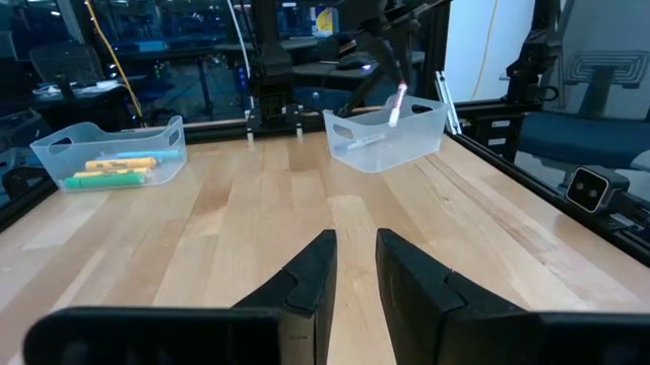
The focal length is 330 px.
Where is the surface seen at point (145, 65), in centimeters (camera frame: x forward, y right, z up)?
(297.3, -166.0, 109.8)

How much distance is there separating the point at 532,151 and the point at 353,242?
1.500 m

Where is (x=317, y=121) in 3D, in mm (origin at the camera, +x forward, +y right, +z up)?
(756, -24, 148)

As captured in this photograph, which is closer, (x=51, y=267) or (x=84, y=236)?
(x=51, y=267)

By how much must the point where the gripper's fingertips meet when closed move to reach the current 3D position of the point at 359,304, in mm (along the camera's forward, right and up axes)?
(186, 18, -88)

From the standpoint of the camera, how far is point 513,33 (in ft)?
9.561

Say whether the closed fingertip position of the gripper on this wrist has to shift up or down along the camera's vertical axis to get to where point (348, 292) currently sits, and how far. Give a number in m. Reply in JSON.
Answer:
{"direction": "down", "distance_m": 0.082}

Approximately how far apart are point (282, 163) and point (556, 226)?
1.376 ft

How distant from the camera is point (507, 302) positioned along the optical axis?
61 mm

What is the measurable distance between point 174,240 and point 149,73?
10.453 feet

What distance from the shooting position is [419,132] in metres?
0.556

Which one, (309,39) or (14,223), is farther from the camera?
(309,39)

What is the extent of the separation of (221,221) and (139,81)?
3.065 meters

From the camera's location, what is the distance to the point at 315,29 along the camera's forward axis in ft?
5.418

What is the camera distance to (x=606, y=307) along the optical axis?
0.921ft

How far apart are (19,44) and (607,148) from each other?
13.157 ft

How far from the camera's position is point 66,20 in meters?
2.711

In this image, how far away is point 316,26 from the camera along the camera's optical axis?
163.9 cm

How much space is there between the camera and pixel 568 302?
28.7 centimetres

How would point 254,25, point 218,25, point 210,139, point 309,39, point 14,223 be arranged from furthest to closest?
point 218,25 → point 309,39 → point 210,139 → point 254,25 → point 14,223

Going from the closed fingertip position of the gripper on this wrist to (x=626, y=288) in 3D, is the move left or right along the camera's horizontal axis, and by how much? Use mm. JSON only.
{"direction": "right", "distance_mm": 263}

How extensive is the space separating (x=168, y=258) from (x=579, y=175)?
49.2 centimetres

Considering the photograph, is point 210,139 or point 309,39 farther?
point 309,39

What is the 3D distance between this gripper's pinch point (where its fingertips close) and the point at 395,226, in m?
0.303

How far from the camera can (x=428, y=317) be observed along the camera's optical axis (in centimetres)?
6.3

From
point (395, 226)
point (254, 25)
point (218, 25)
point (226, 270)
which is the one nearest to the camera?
point (226, 270)

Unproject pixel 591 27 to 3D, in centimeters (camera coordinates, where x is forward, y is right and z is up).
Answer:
(166.2, 134.7, 80.7)
